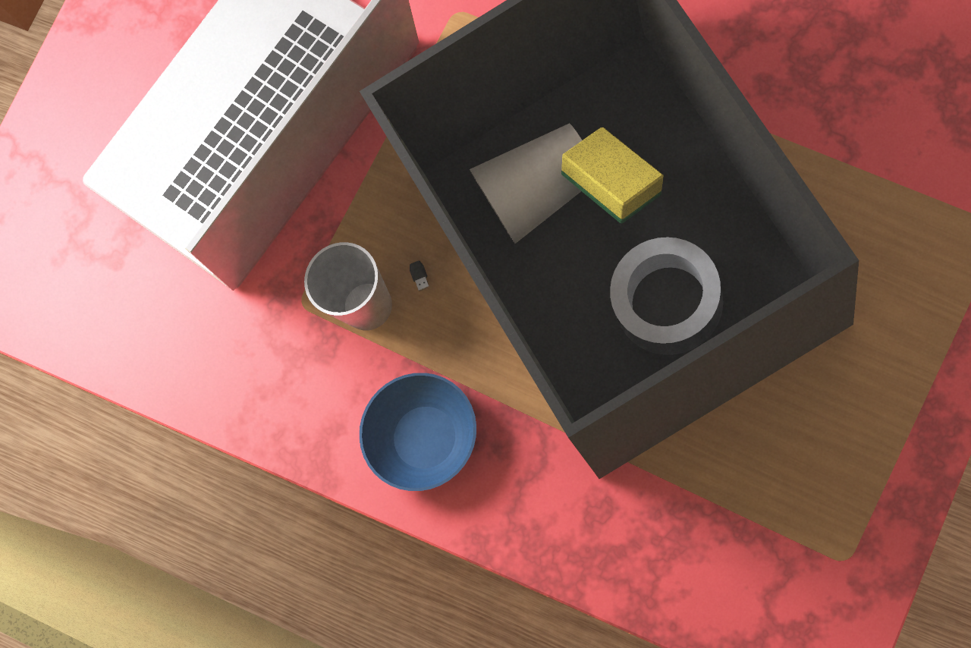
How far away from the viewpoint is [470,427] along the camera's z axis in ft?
5.476

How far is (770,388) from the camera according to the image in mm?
1641

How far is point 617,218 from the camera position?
5.285 feet

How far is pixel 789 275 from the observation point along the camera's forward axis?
5.462 ft

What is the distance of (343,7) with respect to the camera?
183.5 centimetres

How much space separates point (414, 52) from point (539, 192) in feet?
0.874

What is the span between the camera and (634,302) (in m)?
1.689

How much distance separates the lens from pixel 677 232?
5.576ft

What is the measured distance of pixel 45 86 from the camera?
189.7cm

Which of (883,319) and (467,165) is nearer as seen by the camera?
(883,319)

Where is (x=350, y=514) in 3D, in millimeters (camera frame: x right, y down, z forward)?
(-209, 294, 2515)

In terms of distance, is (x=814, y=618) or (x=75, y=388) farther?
(x=75, y=388)

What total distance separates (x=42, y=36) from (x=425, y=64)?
1.483m

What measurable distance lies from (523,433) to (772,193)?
352 millimetres

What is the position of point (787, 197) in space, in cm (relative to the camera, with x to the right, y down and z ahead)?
(28.3, -11.9, 152.9)

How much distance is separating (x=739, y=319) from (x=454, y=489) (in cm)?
34.0

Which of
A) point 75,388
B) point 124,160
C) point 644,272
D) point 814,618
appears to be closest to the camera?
point 814,618
